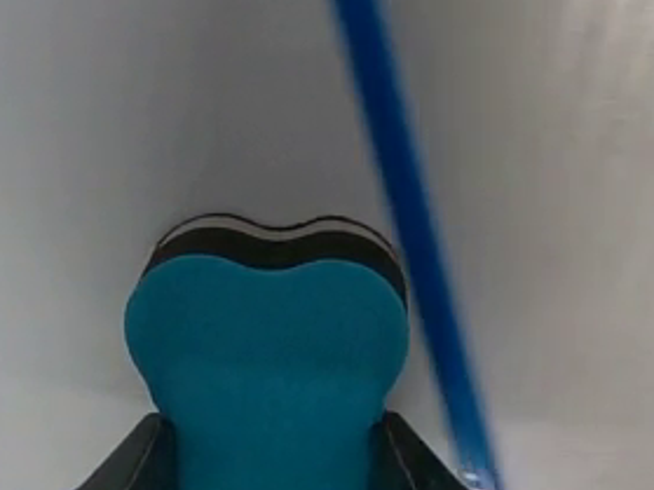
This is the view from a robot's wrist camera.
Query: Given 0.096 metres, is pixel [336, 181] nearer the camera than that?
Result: No
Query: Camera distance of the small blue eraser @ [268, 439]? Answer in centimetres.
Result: 13.2 centimetres
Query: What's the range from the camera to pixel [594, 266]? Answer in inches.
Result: 5.7 inches
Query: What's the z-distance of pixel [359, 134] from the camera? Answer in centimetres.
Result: 14.0 centimetres
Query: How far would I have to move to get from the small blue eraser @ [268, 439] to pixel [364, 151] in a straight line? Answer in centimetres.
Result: 4.6 centimetres
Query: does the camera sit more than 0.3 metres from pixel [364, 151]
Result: No
